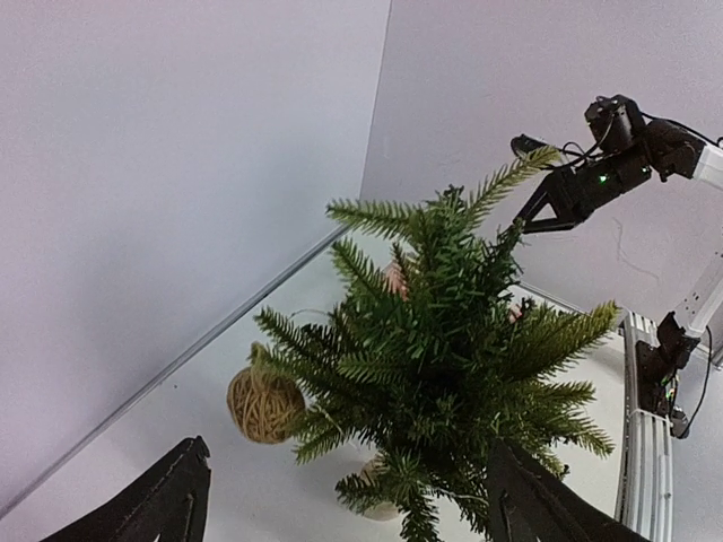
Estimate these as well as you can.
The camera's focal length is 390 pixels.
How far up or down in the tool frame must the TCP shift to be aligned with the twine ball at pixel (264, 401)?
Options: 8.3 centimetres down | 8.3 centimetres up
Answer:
8.3 centimetres down
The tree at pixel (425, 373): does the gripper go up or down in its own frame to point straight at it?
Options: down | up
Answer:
down
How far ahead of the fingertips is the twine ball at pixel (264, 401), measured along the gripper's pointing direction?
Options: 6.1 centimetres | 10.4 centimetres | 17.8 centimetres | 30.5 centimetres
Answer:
10.4 centimetres
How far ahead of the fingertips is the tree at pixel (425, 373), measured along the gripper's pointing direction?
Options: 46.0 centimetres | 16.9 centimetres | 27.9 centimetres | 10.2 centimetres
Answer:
10.2 centimetres
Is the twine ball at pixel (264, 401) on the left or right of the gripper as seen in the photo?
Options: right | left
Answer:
left
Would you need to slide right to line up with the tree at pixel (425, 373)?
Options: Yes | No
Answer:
Yes
